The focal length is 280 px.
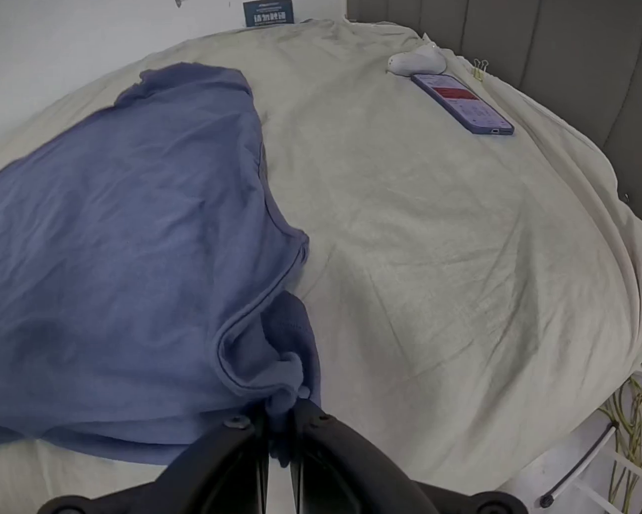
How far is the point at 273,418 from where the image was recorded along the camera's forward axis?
0.092 meters

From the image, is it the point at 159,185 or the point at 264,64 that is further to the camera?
the point at 264,64

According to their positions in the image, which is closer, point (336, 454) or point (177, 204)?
point (336, 454)

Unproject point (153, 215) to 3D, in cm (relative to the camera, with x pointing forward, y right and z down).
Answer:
(19.2, -12.9, -3.5)

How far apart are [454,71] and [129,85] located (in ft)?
2.078

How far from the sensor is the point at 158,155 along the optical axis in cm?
23.9

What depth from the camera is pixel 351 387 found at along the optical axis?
0.447 feet

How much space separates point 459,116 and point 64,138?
1.897 feet

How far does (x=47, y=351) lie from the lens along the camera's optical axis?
0.399ft

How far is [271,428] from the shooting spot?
0.090 metres

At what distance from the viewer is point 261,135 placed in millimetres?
252

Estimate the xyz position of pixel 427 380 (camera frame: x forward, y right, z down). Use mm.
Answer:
(138, 59, 65)

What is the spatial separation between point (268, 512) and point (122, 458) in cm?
8.5

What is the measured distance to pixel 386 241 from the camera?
19.0cm

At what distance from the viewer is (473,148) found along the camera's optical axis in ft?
0.869

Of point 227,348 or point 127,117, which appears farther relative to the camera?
point 127,117

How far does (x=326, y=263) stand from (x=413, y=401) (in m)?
0.096

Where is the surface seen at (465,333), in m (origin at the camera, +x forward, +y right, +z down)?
(0.153, 0.088, 0.043)

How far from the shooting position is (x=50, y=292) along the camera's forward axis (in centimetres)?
15.1

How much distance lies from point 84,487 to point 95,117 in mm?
490

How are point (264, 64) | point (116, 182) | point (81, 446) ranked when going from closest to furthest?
1. point (81, 446)
2. point (116, 182)
3. point (264, 64)

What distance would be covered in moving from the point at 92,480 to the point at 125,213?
0.201 metres

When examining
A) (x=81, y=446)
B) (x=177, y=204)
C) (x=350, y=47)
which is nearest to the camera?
(x=81, y=446)
